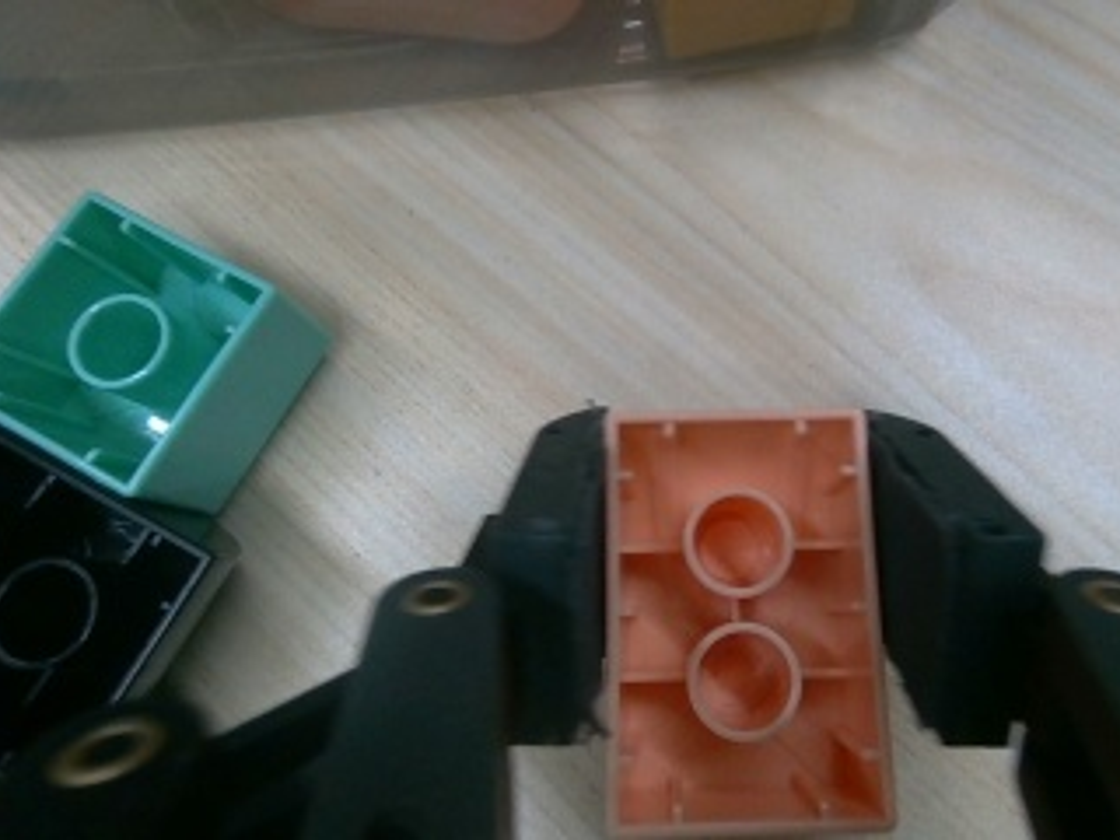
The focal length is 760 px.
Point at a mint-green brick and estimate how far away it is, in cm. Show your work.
Pixel: (127, 358)
Endpoints: (69, 465), (206, 249)
Apparent size = √((206 − 69)² + (465 − 249)²) = 256 px
Actual size ≈ 3.2 cm
Depth = focal length × actual size / apparent size = 760 × 3.2 / 256 = 9.5 cm
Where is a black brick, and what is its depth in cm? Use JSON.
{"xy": [33, 614], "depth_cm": 9.1}
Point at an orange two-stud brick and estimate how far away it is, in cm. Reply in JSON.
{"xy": [743, 698], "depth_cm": 8.3}
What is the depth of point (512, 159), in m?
0.130
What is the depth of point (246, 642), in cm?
11.1
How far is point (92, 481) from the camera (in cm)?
9.3
